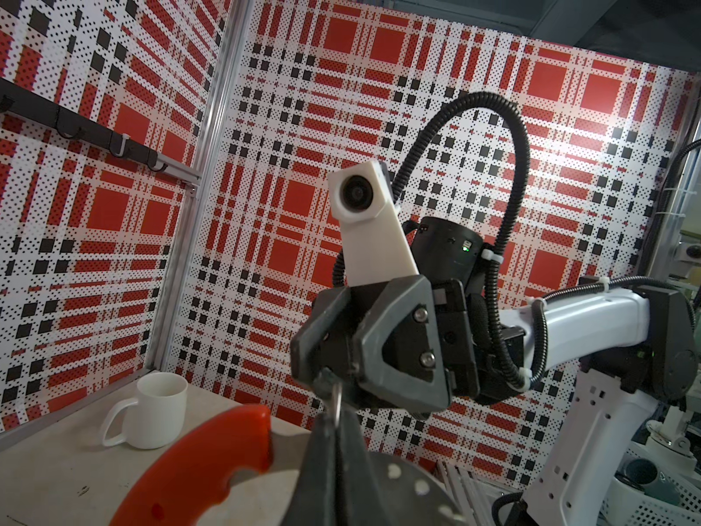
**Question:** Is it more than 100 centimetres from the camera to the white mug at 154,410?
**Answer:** nope

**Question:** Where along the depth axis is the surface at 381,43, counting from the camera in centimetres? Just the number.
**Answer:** 69.2

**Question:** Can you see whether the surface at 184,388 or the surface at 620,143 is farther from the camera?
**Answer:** surface at 620,143

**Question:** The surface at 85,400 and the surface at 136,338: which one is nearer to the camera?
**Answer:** surface at 85,400

